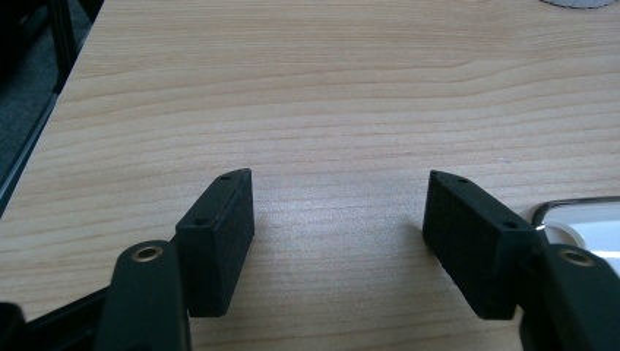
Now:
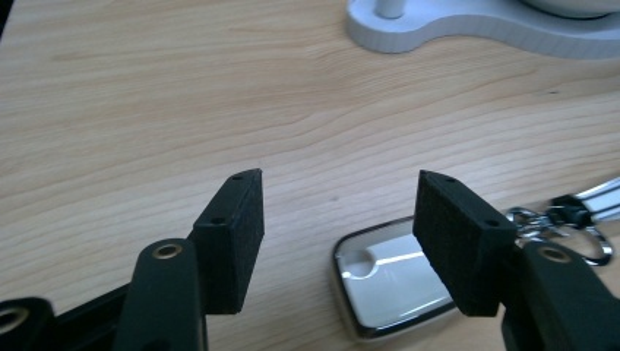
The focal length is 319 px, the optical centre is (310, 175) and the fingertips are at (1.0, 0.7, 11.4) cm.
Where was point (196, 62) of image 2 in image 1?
out of view
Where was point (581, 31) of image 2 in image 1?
out of view
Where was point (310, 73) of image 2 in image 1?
[468, 17]
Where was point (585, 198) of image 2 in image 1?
out of view
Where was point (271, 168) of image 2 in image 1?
[423, 113]
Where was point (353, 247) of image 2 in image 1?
[549, 222]
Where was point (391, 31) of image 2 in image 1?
out of view
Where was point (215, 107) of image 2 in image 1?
[356, 36]
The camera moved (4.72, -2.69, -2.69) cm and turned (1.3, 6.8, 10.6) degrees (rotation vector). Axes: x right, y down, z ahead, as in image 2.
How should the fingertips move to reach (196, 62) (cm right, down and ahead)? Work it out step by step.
Match in image 1: out of view, so can't triangulate
Estimated depth ~ 21.0 cm
Right of the camera ~ -7.5 cm
Down from the camera ~ -7.6 cm
Offset = (right, down, depth) - fingertips = (-7.5, -7.6, 21.0) - (1.0, 0.7, 11.4) = (-8.5, -8.3, 9.6) cm
Between the fingers? no
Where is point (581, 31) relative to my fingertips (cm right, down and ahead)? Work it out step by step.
Match in image 1: out of view, so can't triangulate
Estimated depth ~ 21.0 cm
Right of the camera ~ 18.0 cm
Down from the camera ~ -9.6 cm
Offset = (right, down, depth) - fingertips = (18.0, -9.6, 21.0) - (1.0, 0.7, 11.4) = (17.0, -10.3, 9.6) cm
Between the fingers? no
